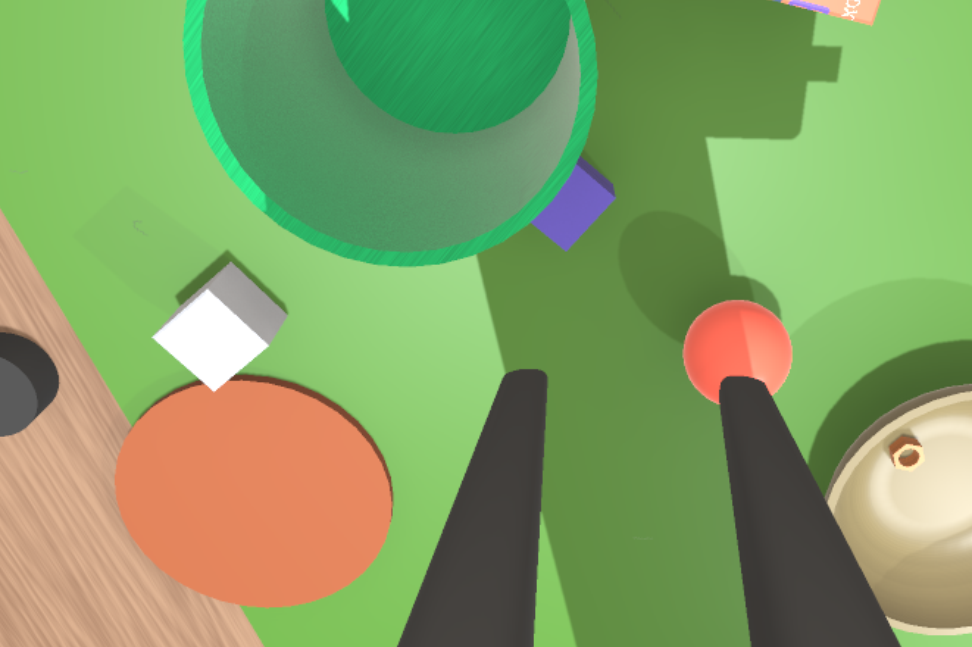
the cube at x=221, y=327 depth from viewpoint	26.8cm.
the mug horizontal side vs hand	Left.
sideways move to the cap at x=6, y=384	18.1cm left.
lateral gap from the fingertips to the cube at x=221, y=327	11.1cm left.
